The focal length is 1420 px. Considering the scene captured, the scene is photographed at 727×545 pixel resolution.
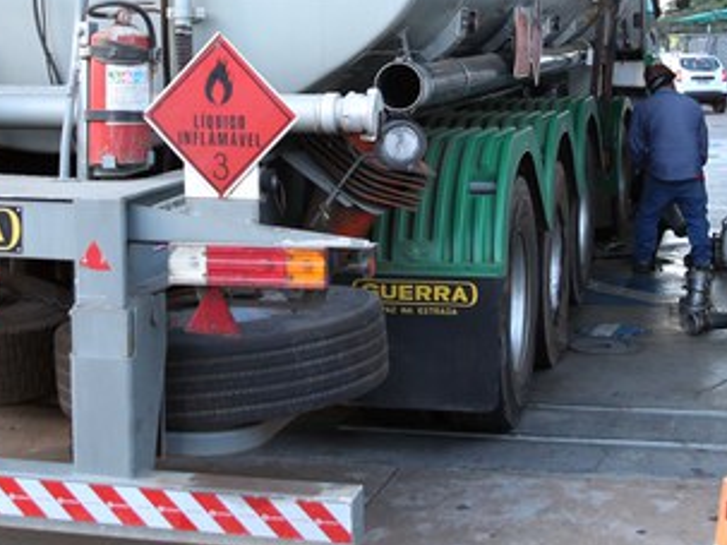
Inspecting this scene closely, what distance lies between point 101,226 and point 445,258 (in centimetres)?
203

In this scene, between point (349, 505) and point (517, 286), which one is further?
point (517, 286)

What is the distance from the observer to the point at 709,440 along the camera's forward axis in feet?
20.5

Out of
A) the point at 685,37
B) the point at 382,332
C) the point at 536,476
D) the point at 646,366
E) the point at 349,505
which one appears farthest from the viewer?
the point at 685,37

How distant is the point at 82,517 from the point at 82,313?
0.58 metres

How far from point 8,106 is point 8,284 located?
67cm

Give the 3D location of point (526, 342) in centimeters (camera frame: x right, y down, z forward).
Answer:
(78, 33, 680)

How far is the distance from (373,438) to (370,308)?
180cm

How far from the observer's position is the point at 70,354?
4.37 metres

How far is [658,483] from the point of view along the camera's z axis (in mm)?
5645

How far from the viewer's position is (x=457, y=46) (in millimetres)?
6025

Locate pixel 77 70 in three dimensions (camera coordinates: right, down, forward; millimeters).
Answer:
(-923, -664, 4781)

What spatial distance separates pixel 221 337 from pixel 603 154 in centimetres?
685

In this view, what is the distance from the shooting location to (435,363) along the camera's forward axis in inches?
235

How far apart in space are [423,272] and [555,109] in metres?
2.73

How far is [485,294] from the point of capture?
19.2ft

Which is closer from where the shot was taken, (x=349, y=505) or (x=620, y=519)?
(x=349, y=505)

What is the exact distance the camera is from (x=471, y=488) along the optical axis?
5679 mm

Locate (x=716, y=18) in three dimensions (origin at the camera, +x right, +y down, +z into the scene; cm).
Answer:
(822, -593, 3216)

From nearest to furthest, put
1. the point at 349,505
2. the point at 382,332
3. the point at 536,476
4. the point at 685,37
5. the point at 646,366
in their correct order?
1. the point at 349,505
2. the point at 382,332
3. the point at 536,476
4. the point at 646,366
5. the point at 685,37

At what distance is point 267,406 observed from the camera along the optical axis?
4461 millimetres

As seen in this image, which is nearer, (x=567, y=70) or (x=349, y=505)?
(x=349, y=505)

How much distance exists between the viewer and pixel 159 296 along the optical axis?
434cm
